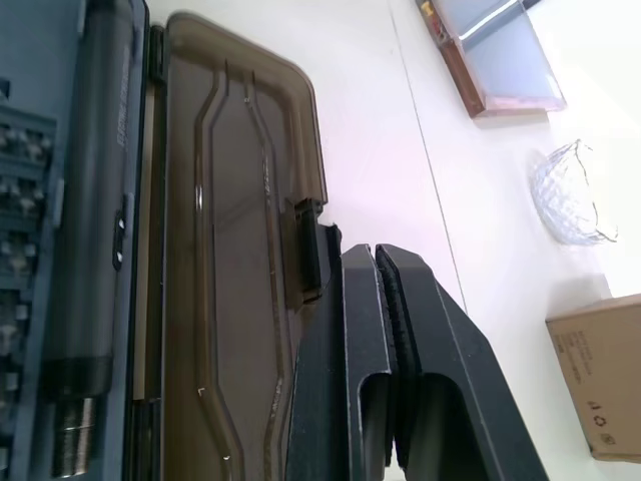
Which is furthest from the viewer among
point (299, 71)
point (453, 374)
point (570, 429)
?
point (570, 429)

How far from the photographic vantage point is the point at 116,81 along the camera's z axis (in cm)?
14.1

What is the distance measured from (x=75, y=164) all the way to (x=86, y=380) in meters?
0.066

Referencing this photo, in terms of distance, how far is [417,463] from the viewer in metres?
0.063

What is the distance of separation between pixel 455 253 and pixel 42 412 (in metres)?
0.274

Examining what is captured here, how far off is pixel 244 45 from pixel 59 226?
141mm

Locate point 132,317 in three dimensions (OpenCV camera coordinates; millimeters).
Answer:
(-58, 24, 124)

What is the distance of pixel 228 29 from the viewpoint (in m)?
0.207

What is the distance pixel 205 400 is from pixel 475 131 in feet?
1.275

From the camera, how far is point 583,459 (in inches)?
12.52

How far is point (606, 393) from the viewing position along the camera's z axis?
0.315m

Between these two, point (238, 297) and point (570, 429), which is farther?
point (570, 429)

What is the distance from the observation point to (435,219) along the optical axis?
307mm

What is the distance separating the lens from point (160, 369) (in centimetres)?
12.9

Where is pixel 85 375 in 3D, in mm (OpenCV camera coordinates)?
(-64, 38, 109)

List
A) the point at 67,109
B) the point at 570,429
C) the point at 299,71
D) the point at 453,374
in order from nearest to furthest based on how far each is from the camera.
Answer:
the point at 453,374 < the point at 67,109 < the point at 299,71 < the point at 570,429

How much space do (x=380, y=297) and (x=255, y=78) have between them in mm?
176

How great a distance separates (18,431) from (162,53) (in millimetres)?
145

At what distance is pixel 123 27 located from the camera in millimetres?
150

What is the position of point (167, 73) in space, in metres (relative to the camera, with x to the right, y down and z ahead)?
(-0.064, -0.072, 0.169)

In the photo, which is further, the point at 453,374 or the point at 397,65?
the point at 397,65

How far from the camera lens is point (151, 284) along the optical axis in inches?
5.38

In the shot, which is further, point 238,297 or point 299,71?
point 299,71
